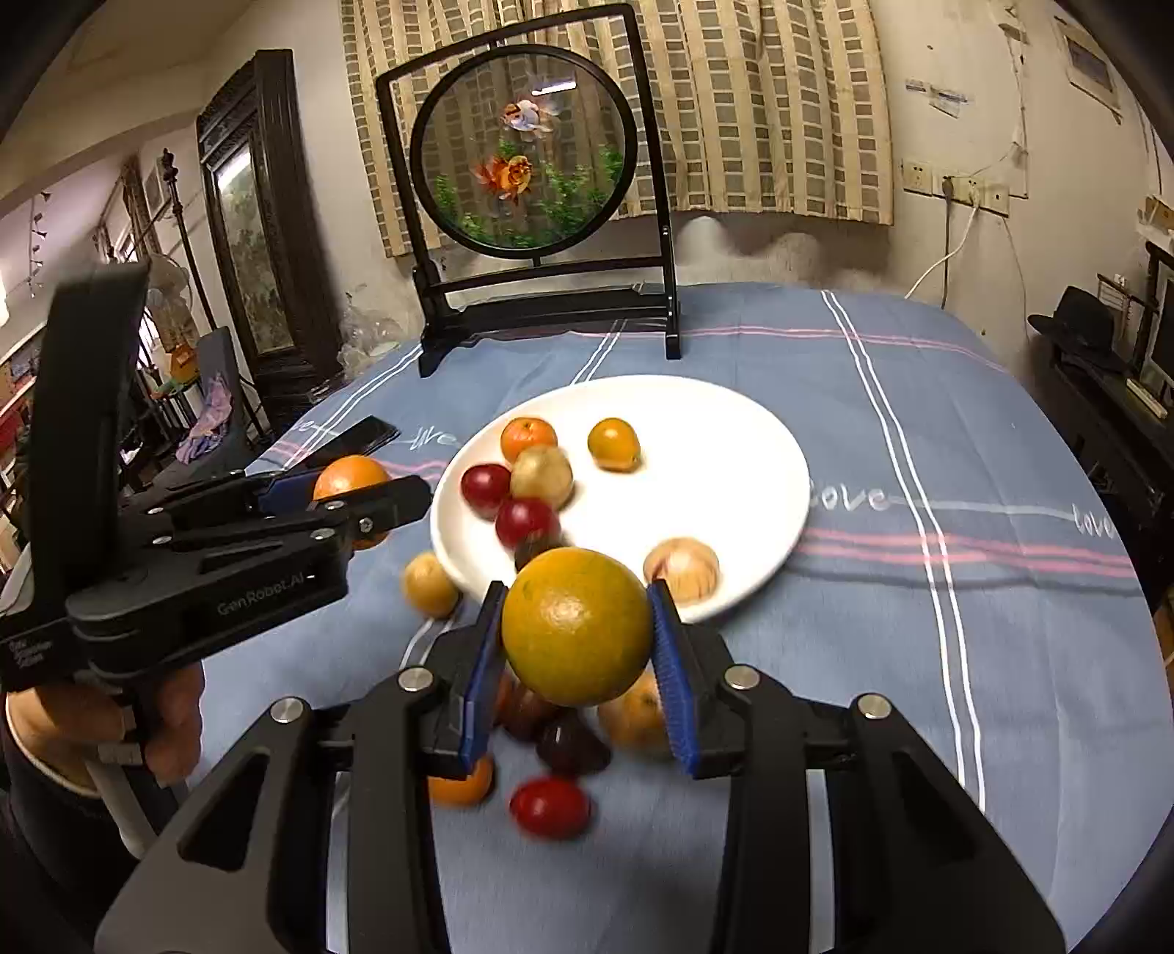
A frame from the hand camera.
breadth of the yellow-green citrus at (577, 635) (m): 0.034
